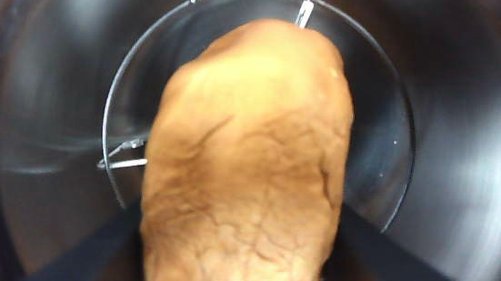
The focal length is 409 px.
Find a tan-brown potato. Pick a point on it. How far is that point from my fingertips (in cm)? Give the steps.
Where the fingertips would meet: pixel (236, 201), depth ~ 12.3 cm
Tan-brown potato: pixel (248, 176), depth ~ 8.9 cm
Forward = object depth - fingertip depth = 8.9 - 12.3 = -3.4 cm
Right of the fingertips ~ 0.2 cm
Down from the fingertips ~ -1.4 cm
Distance = sqrt(forward**2 + right**2 + down**2) = sqrt((-3.4)**2 + 0.2**2 + (-1.4)**2) = 3.7 cm
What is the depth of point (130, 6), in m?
0.147
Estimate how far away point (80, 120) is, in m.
0.155
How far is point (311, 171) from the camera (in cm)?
9.1
